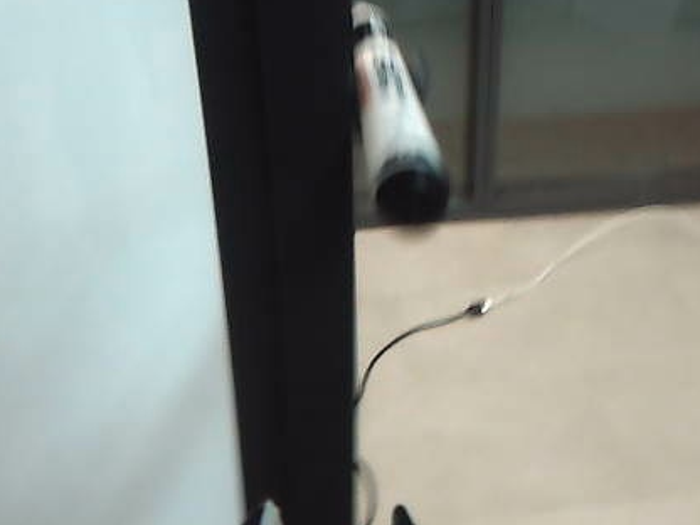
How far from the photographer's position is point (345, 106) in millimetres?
186

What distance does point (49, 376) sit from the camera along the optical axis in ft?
0.758

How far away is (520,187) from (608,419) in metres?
0.815

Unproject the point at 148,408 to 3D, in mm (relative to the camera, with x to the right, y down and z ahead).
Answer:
(-60, 44, 239)

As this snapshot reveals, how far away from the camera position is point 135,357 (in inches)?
9.05

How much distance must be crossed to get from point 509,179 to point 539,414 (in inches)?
31.64

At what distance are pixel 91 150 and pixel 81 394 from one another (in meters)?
0.078

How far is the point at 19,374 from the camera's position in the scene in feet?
0.754

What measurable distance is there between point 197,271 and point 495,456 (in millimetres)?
1152

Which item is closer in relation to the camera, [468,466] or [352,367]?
[352,367]

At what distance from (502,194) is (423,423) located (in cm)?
84.7

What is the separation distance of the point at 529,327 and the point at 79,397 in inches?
57.00

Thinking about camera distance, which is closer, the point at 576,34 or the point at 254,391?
the point at 254,391

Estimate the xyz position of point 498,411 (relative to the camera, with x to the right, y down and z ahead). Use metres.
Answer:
(0.269, 0.269, 1.384)

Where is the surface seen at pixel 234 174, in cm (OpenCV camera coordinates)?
(-2.9, -2.3, 19.8)

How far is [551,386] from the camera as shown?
56.77 inches

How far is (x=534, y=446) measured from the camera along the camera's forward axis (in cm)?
130.4

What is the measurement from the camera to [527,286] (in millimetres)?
1743

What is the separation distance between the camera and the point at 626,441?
1.310 meters

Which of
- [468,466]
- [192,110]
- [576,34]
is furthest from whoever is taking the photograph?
[576,34]

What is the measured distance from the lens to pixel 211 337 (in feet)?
0.751

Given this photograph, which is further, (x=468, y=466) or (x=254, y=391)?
(x=468, y=466)

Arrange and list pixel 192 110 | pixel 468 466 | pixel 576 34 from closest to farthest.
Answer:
pixel 192 110
pixel 468 466
pixel 576 34
